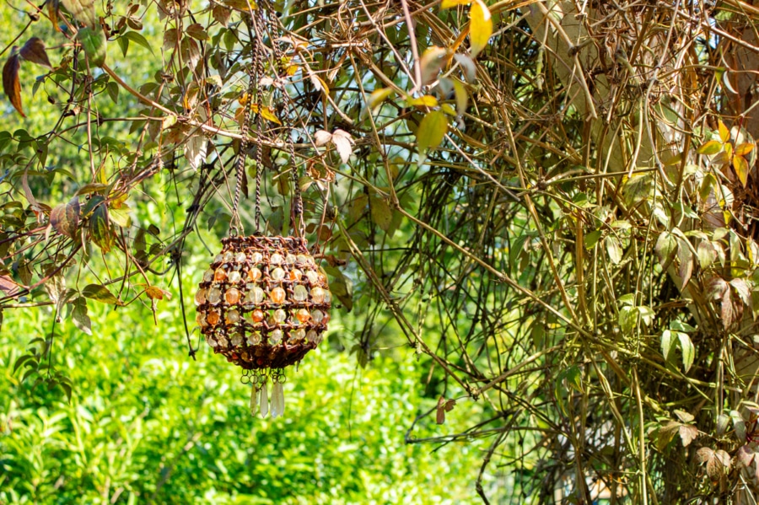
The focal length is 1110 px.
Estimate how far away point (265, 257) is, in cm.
102.3
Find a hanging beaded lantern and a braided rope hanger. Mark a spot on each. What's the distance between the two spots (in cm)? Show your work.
Hanging beaded lantern: pixel (262, 271), depth ≈ 102.0 cm
Braided rope hanger: pixel (246, 125), depth ≈ 107.0 cm
Offset in the image plane ≈ 14.2 cm
Depth offset = 107.0 - 102.0 = 5.0 cm
Straight-line distance = sqrt(offset in the image plane^2 + depth offset^2) = sqrt(14.2^2 + 5.0^2) = 15.1 cm
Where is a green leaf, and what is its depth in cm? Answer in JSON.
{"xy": [101, 227], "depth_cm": 97.6}
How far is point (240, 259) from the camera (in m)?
1.021
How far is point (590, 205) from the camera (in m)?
1.150
